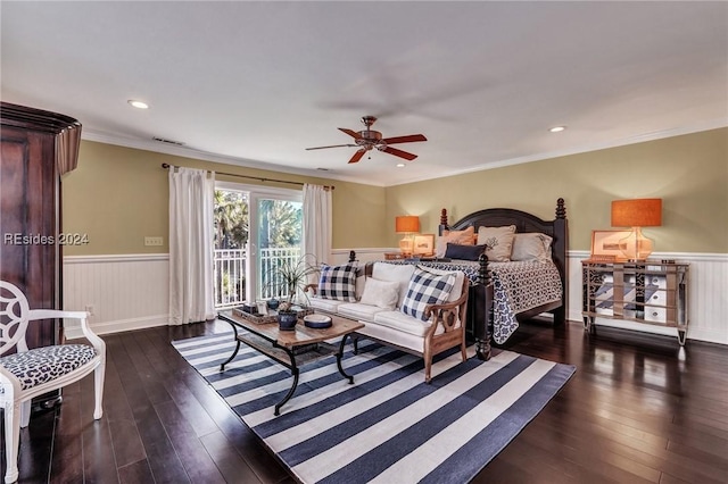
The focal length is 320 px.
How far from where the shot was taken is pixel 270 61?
236cm

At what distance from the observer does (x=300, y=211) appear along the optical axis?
20.0 ft

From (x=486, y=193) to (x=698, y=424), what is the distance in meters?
4.11

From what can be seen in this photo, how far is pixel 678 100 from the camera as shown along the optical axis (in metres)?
3.04

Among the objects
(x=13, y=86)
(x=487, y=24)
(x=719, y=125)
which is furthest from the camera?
(x=719, y=125)

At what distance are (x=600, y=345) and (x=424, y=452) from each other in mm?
2952

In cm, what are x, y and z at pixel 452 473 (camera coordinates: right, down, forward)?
(46, 119, 166)

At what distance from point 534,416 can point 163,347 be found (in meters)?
3.71

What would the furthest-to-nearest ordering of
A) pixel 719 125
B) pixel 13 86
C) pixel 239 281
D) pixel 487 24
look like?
pixel 239 281, pixel 719 125, pixel 13 86, pixel 487 24

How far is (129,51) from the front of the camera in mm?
2230

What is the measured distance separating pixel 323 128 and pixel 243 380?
2785 millimetres

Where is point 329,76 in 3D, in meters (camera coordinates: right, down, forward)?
(-0.28, -1.32, 2.57)

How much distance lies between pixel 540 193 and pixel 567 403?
352cm

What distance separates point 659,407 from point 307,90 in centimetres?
366

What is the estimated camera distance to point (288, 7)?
1.79 m

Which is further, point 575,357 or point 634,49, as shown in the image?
point 575,357

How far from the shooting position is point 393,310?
3.28 m

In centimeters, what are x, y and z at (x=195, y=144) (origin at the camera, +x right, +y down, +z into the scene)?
(-235, -136, 447)

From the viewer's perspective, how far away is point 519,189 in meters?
5.24

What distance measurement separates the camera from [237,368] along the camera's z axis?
299cm

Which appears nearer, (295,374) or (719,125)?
(295,374)

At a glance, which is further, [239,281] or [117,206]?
[239,281]

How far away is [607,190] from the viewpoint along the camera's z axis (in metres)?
4.38
